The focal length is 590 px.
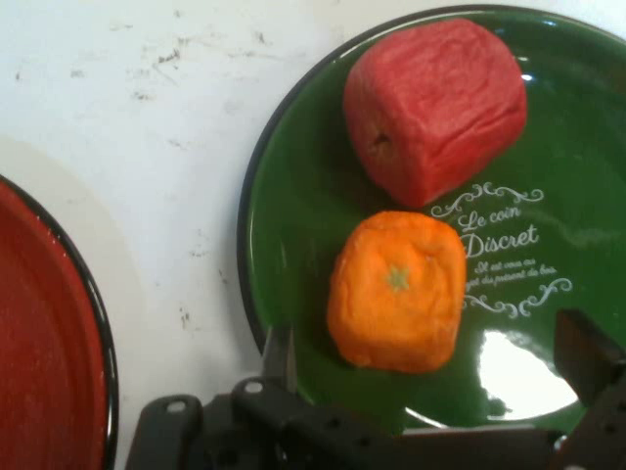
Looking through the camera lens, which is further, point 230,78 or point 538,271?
point 230,78

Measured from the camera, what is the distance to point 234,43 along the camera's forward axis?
1.032 ft

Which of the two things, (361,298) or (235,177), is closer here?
(361,298)

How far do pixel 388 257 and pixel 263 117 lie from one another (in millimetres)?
115

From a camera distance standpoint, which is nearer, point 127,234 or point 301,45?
point 127,234

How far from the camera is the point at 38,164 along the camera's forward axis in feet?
0.954

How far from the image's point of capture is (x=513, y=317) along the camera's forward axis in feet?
0.861

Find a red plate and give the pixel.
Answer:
(39, 353)

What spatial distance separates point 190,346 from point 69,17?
0.192 metres

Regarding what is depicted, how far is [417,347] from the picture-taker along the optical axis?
0.221m

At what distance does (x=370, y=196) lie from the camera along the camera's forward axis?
0.280 m

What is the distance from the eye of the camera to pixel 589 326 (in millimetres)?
159

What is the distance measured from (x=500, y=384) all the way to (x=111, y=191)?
0.651ft

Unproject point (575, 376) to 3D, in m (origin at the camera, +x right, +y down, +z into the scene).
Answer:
(0.070, 0.038, 0.160)

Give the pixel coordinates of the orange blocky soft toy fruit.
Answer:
[396,290]

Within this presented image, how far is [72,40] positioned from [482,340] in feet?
0.839

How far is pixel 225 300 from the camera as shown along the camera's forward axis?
0.268m

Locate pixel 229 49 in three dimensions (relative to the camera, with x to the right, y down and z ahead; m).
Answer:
(-0.044, -0.098, 0.313)

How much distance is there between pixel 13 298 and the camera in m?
0.255
